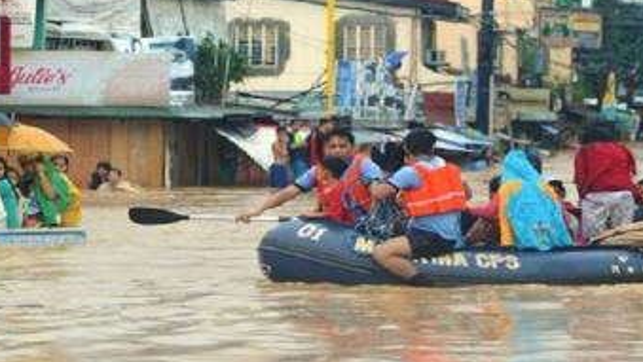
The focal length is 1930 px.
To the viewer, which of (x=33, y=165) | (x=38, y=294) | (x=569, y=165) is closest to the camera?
(x=38, y=294)

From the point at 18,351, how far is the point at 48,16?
24.5 m

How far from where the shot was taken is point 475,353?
1246 centimetres

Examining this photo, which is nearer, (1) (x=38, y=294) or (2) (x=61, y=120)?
(1) (x=38, y=294)

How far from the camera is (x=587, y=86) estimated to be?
80227 millimetres

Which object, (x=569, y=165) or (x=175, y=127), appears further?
(x=569, y=165)

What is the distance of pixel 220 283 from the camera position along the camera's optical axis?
1738 cm

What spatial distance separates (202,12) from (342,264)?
26.4 m

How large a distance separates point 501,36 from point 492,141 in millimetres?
13123

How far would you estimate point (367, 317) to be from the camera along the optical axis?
1444cm

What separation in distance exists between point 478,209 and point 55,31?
1995 cm

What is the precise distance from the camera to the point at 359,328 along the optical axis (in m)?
13.7

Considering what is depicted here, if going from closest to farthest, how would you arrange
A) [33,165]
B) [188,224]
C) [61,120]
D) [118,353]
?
[118,353], [33,165], [188,224], [61,120]

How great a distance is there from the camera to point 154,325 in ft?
45.8

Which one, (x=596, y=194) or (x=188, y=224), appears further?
(x=188, y=224)

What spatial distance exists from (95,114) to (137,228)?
9.29 metres

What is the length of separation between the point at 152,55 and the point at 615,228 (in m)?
18.3

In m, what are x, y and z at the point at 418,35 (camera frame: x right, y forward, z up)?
(2.60, 51.91, 3.92)

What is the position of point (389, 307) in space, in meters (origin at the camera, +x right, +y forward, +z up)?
(0.53, 15.05, -0.99)

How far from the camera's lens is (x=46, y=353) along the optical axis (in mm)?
12208

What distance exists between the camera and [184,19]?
40719 mm

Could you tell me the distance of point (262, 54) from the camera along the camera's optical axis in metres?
50.9

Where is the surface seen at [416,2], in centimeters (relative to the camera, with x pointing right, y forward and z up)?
(252, 5147, 475)
